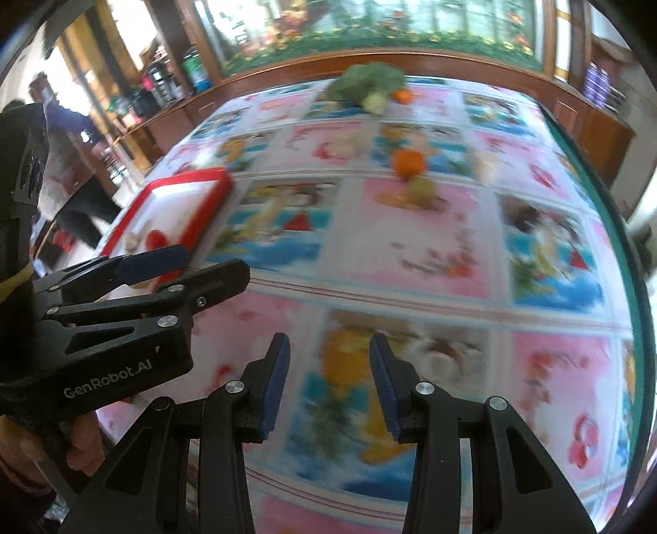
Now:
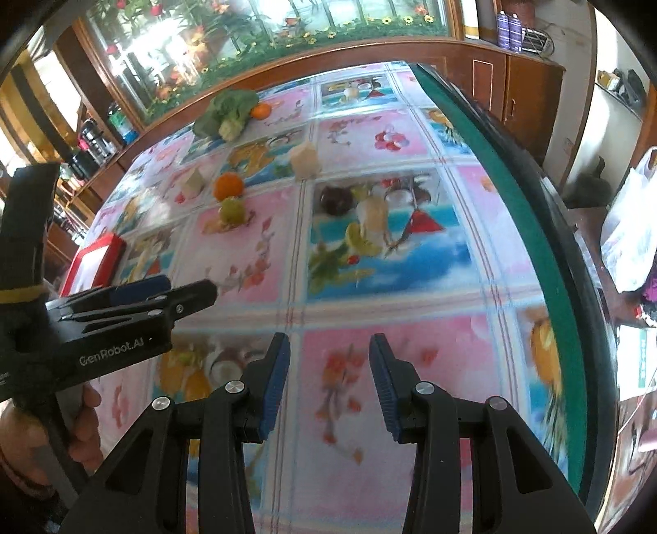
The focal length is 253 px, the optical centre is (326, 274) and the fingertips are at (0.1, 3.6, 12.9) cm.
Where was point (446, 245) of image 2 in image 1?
[591, 282]
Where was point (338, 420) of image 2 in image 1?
[536, 409]
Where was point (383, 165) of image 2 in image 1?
[543, 197]
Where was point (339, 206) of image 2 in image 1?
[525, 224]
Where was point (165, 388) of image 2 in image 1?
[331, 378]
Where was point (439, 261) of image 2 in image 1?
[588, 293]
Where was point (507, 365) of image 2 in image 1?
[616, 376]
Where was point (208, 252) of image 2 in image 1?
[392, 226]
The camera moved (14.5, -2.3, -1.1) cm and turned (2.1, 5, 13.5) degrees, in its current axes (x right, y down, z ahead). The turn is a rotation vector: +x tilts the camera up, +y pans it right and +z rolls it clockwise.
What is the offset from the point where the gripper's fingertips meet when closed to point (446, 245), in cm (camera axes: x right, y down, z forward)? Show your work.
In image 1: (591, 282)
Lens distortion: too large to triangulate
Depth ≈ 17.0 cm
Right of the camera ≈ 8.9 cm
Down from the camera ≈ -2.1 cm
Offset = (right, down, depth) - fingertips = (8.9, -2.1, 17.0) - (0.1, 3.6, 12.9) = (8.8, -5.7, 4.1) cm
Between the fingers? no
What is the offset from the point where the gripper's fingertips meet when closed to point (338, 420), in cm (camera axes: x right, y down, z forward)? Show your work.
In image 1: (536, 409)
Lens distortion: too large to triangulate
Depth ≈ 13.0 cm
Right of the camera ≈ 0.7 cm
Down from the camera ≈ 8.5 cm
Offset = (right, down, depth) - fingertips = (0.7, 8.5, 13.0) - (0.1, 3.6, 12.9) = (0.6, 4.9, 0.1) cm
Between the fingers? no
